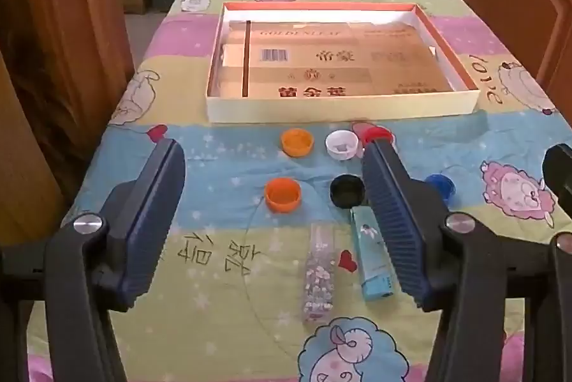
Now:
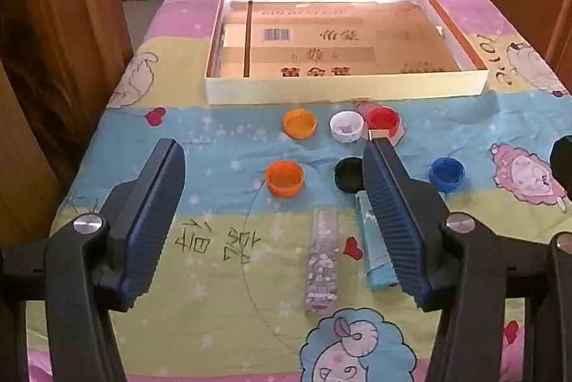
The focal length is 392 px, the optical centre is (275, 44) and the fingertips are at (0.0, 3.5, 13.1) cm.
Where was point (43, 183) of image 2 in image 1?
[49, 197]
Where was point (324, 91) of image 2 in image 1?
[320, 110]
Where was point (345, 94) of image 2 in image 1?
[341, 114]
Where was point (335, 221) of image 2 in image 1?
[331, 236]
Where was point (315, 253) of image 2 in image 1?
[313, 265]
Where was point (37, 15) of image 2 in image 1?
[43, 32]
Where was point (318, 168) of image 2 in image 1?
[315, 185]
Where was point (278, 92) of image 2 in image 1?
[276, 111]
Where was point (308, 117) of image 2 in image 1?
[306, 136]
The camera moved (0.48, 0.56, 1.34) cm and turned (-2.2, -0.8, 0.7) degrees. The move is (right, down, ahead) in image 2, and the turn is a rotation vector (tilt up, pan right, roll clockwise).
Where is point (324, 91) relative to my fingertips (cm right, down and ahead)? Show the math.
Same point in image 1: (320, 110)
Lens distortion: small
With the camera's turn undone = (320, 110) rotated by (2.2, 0.8, -0.7) degrees = (326, 94)
Disparity in y = 94 - 91 = 3 px, too small to triangulate
Estimated depth ≈ 38.1 cm
Right of the camera = (x - centre x) · depth / focal length = (324 - 275) · 38.1 / 392 = 4.8 cm
Down from the camera = (y - centre y) · depth / focal length = (91 - 44) · 38.1 / 392 = 4.6 cm
From the fingertips = (right, down, depth) - fingertips = (4.8, 4.6, 38.1) - (0.0, 3.5, 13.1) = (4.8, 1.1, 25.0) cm
Is that point where the fingertips would close? no
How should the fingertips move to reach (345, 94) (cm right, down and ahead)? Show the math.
Same point in image 1: (341, 114)
Lens distortion: small
With the camera's turn undone = (341, 114) rotated by (2.2, 0.8, -0.7) degrees = (347, 98)
Disparity in y = 98 - 94 = 4 px, too small to triangulate
Estimated depth ≈ 38.4 cm
Right of the camera ≈ 7.0 cm
Down from the camera ≈ 5.0 cm
From the fingertips = (right, down, depth) - fingertips = (7.0, 5.0, 38.4) - (0.0, 3.5, 13.1) = (7.0, 1.5, 25.3) cm
Is that point where the fingertips would close? no
